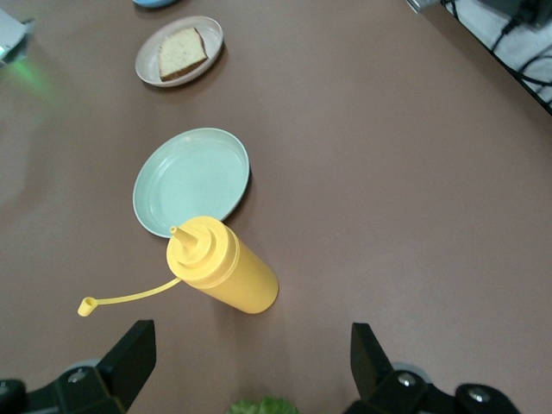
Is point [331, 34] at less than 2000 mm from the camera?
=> Yep
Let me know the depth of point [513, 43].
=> 506 mm
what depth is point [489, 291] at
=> 366 mm
